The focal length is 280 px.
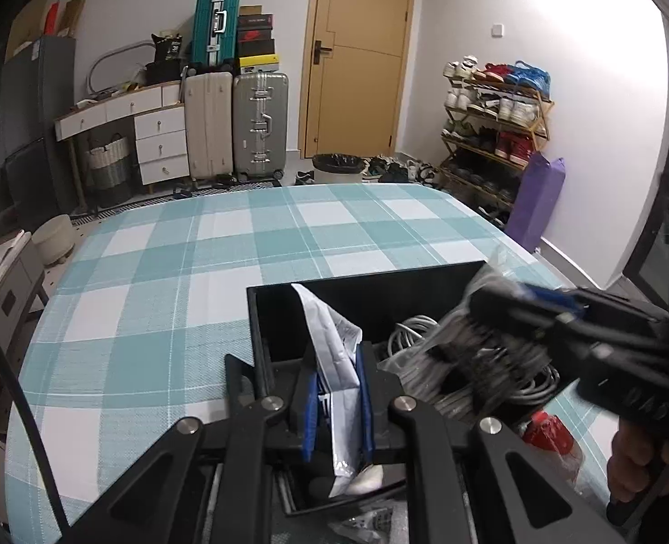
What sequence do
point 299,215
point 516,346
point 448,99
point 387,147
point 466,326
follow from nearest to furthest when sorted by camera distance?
point 516,346
point 466,326
point 299,215
point 448,99
point 387,147

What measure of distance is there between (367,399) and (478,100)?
1.744 m

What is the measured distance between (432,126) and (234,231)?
7.316ft

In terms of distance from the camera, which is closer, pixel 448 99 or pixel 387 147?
pixel 448 99

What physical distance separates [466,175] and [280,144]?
118.9 centimetres

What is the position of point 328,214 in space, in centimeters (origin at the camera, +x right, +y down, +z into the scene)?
(-0.9, -8.5, 40.7)

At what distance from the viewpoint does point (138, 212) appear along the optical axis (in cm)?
38.4

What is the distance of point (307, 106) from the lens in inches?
78.62

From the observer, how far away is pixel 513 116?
1.024 m

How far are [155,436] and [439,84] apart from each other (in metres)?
2.503

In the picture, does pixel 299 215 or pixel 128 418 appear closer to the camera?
pixel 128 418

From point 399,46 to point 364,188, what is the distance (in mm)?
2341

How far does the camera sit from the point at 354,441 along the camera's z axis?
0.087 m

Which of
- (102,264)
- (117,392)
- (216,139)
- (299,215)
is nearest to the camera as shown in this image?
(117,392)

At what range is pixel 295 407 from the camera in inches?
3.05

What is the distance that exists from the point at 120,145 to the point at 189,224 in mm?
1682

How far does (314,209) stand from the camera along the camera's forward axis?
416mm

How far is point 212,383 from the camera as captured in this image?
174mm

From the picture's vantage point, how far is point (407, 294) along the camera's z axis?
187 millimetres

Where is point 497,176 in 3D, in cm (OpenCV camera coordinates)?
(94.6, -56.2, 135.7)

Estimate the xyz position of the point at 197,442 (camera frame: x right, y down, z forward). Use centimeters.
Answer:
(-3.8, 4.6, 5.9)

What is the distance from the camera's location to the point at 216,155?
61.66 inches

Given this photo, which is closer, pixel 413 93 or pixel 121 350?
pixel 121 350
